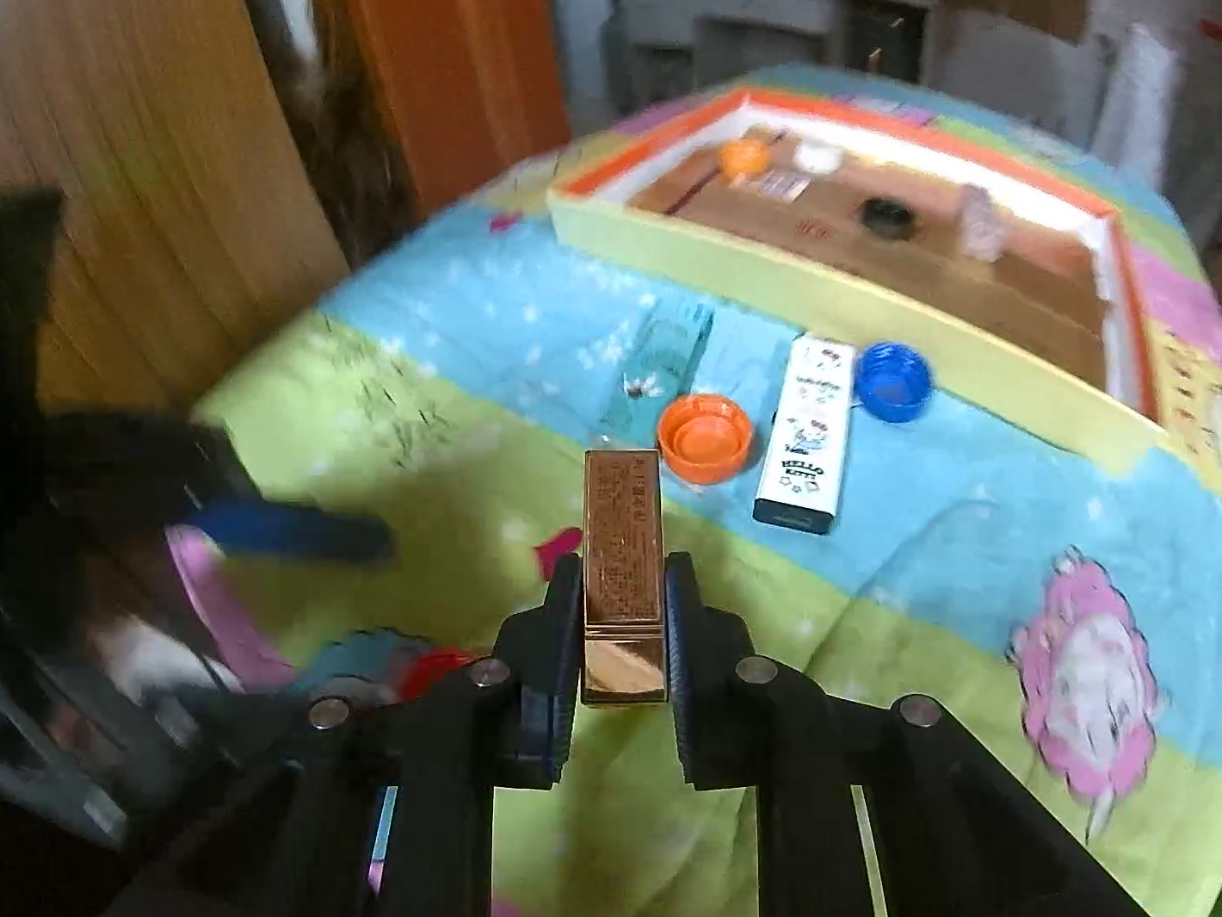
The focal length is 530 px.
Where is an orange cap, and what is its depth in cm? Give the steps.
Location: (706, 438)
Opposite edges: (657, 439), (753, 439)
Size in the image = 753 − 657 = 96 px
True size ≈ 3.1 cm
Distance = focal length × true size ÷ size in the image = 530 × 3.1 ÷ 96 = 17.1 cm
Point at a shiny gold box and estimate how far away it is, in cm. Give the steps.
Location: (622, 557)
Opposite edges: (582, 578), (664, 577)
Size in the image = √((664 − 582)² + (578 − 577)²) = 82 px
True size ≈ 1.7 cm
Distance = focal length × true size ÷ size in the image = 530 × 1.7 ÷ 82 = 11.0 cm
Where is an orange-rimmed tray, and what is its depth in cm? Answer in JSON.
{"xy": [810, 290], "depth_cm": 19.5}
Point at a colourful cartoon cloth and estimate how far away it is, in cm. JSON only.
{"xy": [896, 574], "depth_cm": 14.1}
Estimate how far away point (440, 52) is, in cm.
26.7
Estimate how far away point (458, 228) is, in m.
0.30
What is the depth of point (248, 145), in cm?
21.1
